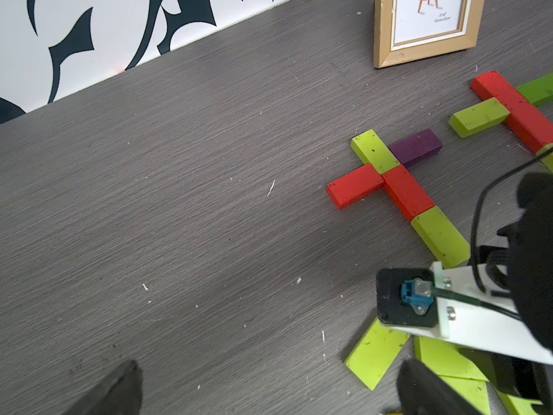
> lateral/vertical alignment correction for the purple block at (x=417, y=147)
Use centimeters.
right 18.4 / up 1.8
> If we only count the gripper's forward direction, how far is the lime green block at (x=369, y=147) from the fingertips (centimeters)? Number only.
27.6
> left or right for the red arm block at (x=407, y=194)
right
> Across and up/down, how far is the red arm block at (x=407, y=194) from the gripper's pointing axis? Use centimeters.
right 15.9 / down 2.1
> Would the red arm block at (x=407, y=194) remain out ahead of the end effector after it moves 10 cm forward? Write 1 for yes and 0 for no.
1
